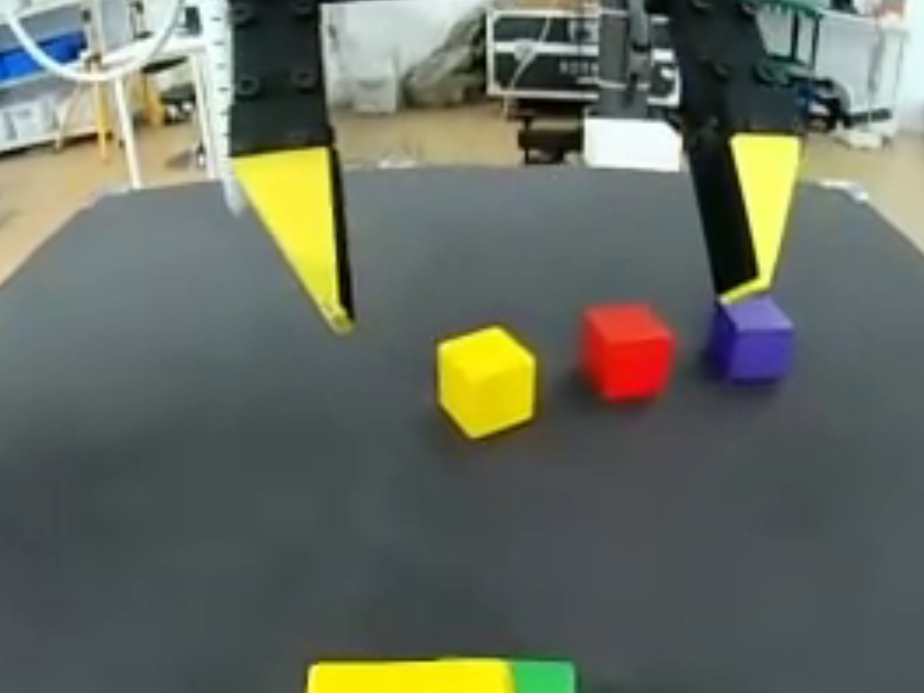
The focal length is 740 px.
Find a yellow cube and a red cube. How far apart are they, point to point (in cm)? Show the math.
Yellow cube: pixel (491, 379), depth ≈ 29.5 cm
Red cube: pixel (621, 337), depth ≈ 30.9 cm
Gap across the image ≈ 6.1 cm
Depth gap = 30.9 - 29.5 = 1.4 cm
Straight-line distance = sqrt(gap across the image^2 + depth gap^2) = sqrt(6.1^2 + 1.4^2) = 6.3 cm
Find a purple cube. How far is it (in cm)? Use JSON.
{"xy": [754, 337], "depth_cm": 31.9}
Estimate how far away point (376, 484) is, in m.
0.286
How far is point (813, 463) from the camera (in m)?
0.286
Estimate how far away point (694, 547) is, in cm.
25.5
